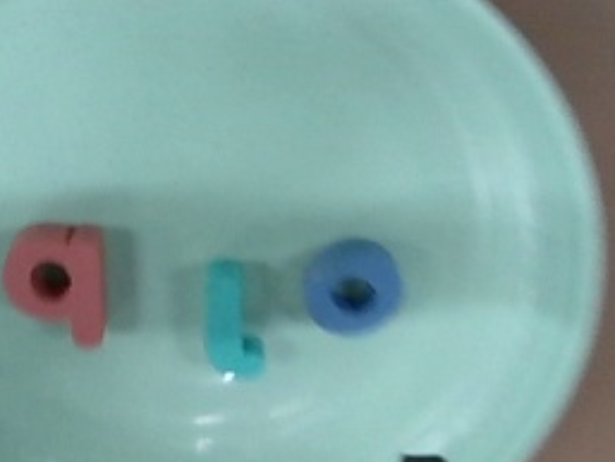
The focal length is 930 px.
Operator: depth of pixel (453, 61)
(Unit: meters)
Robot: 0.203 meters
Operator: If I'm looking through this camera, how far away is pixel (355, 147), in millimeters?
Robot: 222 millimeters
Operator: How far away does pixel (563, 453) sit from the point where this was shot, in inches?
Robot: 11.2 inches
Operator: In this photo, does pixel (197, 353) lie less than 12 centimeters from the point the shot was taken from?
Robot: Nope
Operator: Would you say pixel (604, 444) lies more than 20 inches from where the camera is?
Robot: Nope
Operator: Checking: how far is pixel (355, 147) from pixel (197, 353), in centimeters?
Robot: 7.1 centimeters
